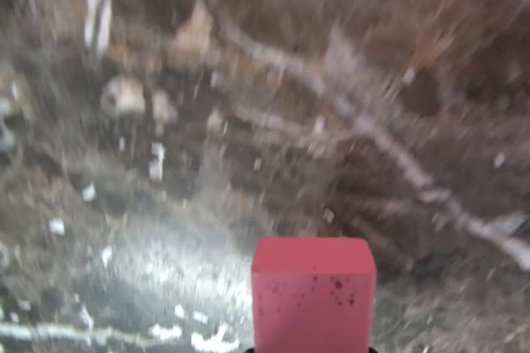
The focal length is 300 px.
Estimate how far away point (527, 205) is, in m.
0.120
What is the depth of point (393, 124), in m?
0.115
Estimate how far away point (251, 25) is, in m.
0.110
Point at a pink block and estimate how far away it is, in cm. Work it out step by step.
Pixel: (314, 277)
Edges: (255, 345), (368, 345)
Size in the image = 368 - 255 = 113 px
Physical size: about 3.0 cm
Depth = focal length * physical size / size in the image = 300 * 3.0 / 113 = 8.0 cm
